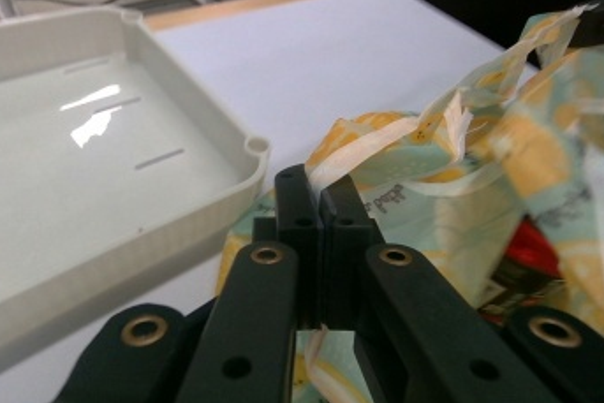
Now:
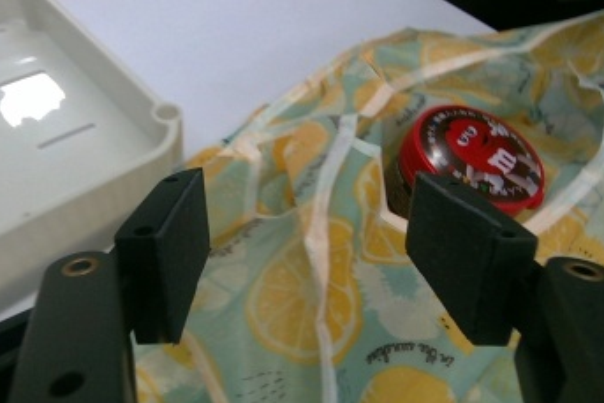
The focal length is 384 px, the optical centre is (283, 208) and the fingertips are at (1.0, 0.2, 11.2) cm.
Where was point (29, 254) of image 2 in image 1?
[133, 264]
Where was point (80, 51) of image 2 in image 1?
[175, 84]
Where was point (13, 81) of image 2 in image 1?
[114, 107]
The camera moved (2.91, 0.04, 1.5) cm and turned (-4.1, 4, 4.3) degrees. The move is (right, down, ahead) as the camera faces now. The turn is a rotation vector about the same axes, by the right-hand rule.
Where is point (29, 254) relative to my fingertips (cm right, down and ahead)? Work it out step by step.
Same point in image 1: (133, 264)
Lens distortion: small
Corrected for the turn = (133, 264) rotated by (4.1, -4, -4.3) degrees = (106, 250)
Shift in x = 106 - 29 = 77 px
Pixels from centre = 106 - 283 = -177 px
Depth = (focal length * move right - pixels from centre * move ahead) / shift = (384 * 2.91 - (-177) * 1.5) / 77 = (1117.44 - (-265.5)) / 77 = 1382.94 / 77 = 18.0 cm
Right of the camera = (x - centre x) * depth / focal length = (29 - 283) * 18.0 / 384 = -11.9 cm
Down from the camera = (y - centre y) * depth / focal length = (254 - 208) * 18.0 / 384 = 2.2 cm
From the fingertips = (right, down, depth) - fingertips = (-11.9, 2.2, 18.0) - (1.0, 0.2, 11.2) = (-12.9, 2.0, 6.8) cm
Would closing now pinch that exact spot? no
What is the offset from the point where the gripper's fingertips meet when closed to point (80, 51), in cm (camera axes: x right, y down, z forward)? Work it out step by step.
Same point in image 1: (175, 84)
Lens distortion: small
Corrected for the turn = (175, 84) rotated by (4.1, -4, -4.3) degrees = (132, 60)
Shift in x = 132 - 80 = 52 px
Pixels from centre = 132 - 283 = -151 px
Depth = (focal length * move right - pixels from centre * move ahead) / shift = (384 * 2.91 - (-151) * 1.5) / 52 = (1117.44 - (-226.5)) / 52 = 1343.94 / 52 = 25.8 cm
Right of the camera ~ -13.8 cm
Down from the camera ~ -10.6 cm
From the fingertips = (right, down, depth) - fingertips = (-13.8, -10.6, 25.8) - (1.0, 0.2, 11.2) = (-14.8, -10.8, 14.6) cm
Would closing now pinch that exact spot? no
